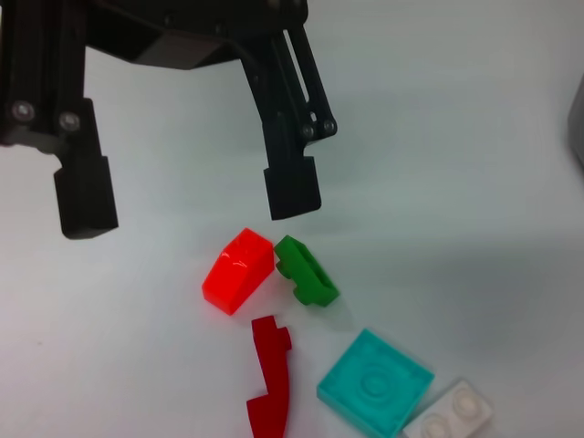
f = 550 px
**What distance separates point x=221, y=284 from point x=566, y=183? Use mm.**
180 millimetres or so.

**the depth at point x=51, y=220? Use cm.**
Point x=51, y=220 sits about 27.0 centimetres away.

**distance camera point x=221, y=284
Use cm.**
It's roughly 22.9 centimetres from the lens.

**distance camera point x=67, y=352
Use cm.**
Somewhere near 22.4 centimetres.

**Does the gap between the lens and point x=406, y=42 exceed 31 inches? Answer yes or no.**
no

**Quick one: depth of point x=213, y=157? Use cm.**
Somewhere near 29.8 centimetres.

